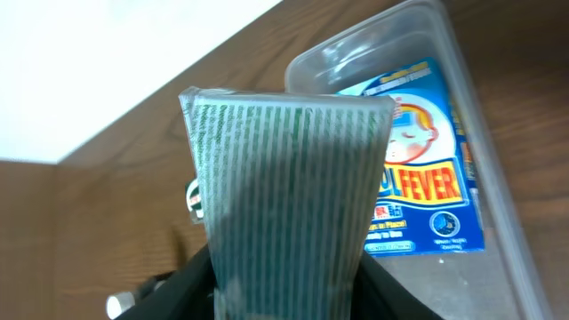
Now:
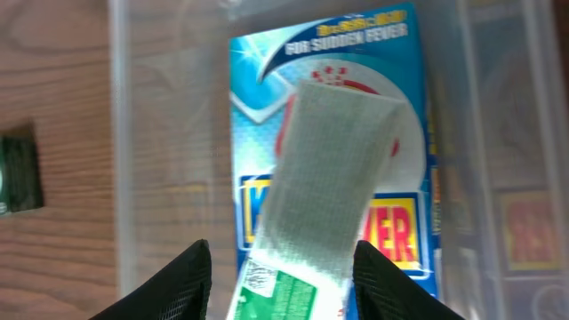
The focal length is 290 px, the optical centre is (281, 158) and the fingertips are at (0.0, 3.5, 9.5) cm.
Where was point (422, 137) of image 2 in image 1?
[451, 126]
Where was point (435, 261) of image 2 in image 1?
[472, 195]
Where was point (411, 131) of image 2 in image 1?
[443, 123]
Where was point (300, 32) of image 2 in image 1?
[371, 83]
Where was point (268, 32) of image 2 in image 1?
[353, 86]
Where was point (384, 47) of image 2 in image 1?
[420, 82]
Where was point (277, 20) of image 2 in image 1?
[357, 79]
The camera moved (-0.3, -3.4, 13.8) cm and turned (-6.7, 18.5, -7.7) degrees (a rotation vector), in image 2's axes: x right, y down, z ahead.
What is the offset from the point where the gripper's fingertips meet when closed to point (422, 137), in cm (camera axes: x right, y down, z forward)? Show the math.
Same point in image 1: (451, 126)
Lens distortion: small
Without the rotation = (451, 126) rotated by (6.7, -18.5, 7.7) degrees = (348, 112)
Parallax in x = 348 - 422 = -74 px
Pixels from centre = 348 - 281 = 67 px
Depth = (focal length * move right - pixels from centre * move ahead) / parallax = (290 * (-0.3) - 67 * 13.8) / (-74) = (-87 - 924.6) / (-74) = -1011.6 / (-74) = 13.7 cm
Right of the camera = (x - centre x) * depth / focal length = (422 - 281) * 13.7 / 290 = 6.7 cm
Down from the camera = (y - centre y) * depth / focal length = (137 - 158) * 13.7 / 290 = -1.0 cm
Offset = (right, down, depth) - fingertips = (6.7, -1.0, 13.7) - (0.0, 3.5, 9.5) = (6.7, -4.5, 4.2) cm
Would closing now pinch that exact spot? no
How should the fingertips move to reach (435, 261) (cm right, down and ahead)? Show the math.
Same point in image 1: (472, 195)
Lens distortion: small
Without the rotation = (472, 195) rotated by (6.7, -18.5, 7.7) degrees = (354, 174)
Parallax in y = 174 - 261 = -87 px
Pixels from centre = 174 - 158 = 16 px
Depth = (focal length * move down - pixels from centre * move ahead) / parallax = (290 * (-3.4) - 16 * 13.8) / (-87) = (-986 - 220.8) / (-87) = -1206.8 / (-87) = 13.9 cm
Right of the camera = (x - centre x) * depth / focal length = (435 - 281) * 13.9 / 290 = 7.4 cm
Down from the camera = (y - centre y) * depth / focal length = (261 - 158) * 13.9 / 290 = 4.9 cm
Offset = (right, down, depth) - fingertips = (7.4, 4.9, 13.9) - (0.0, 3.5, 9.5) = (7.4, 1.4, 4.4) cm
Would closing now pinch that exact spot? no
